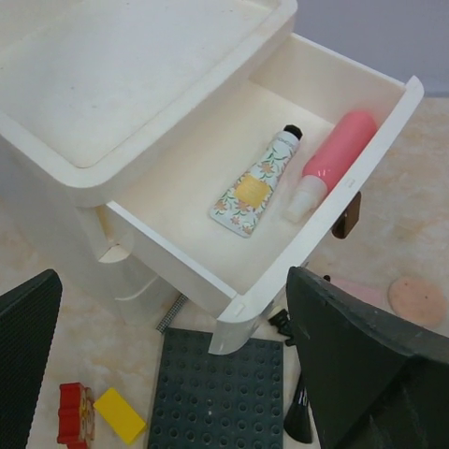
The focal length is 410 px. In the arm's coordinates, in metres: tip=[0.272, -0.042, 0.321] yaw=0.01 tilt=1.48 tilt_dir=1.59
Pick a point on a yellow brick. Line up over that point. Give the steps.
Yellow brick: at (112, 407)
Going straight down, the gripper lands at: (184, 418)
Offset right in the image ~ -0.069 m
Offset up in the image ~ 0.008 m
Image right, in the arm's axes = (cos(yaw), sin(yaw)) = (cos(0.01), sin(0.01)) = (1.000, 0.010)
Image up, in the arm's axes = (-sin(yaw), cos(yaw)) = (-0.010, 1.000)
Move = offset right * image right + offset up * image up = -0.069 * (1.000, 0.010) + 0.008 * (-0.010, 1.000) = (-0.069, 0.007) m
New position = tip + move = (0.272, -0.042) + (-0.069, 0.007) = (0.203, -0.035) m
Length of the move = sqrt((-0.069)**2 + 0.007**2) = 0.069 m
Already lined up (within 0.02 m)? 0.069 >= 0.02, so no
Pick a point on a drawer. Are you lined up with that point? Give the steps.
Drawer: at (308, 84)
Going straight down, the gripper lands at: (184, 418)
Offset right in the image ~ 0.124 m
Offset up in the image ~ 0.259 m
Image right, in the arm's axes = (cos(yaw), sin(yaw)) = (cos(0.01), sin(0.01)) = (1.000, 0.010)
Image up, in the arm's axes = (-sin(yaw), cos(yaw)) = (-0.010, 1.000)
Move = offset right * image right + offset up * image up = 0.124 * (1.000, 0.010) + 0.259 * (-0.010, 1.000) = (0.121, 0.260) m
New position = tip + move = (0.272, -0.042) + (0.121, 0.260) = (0.393, 0.218) m
Length of the move = sqrt(0.121**2 + 0.260**2) = 0.287 m
Lined up (within 0.02 m)? 0.287 >= 0.02, so no
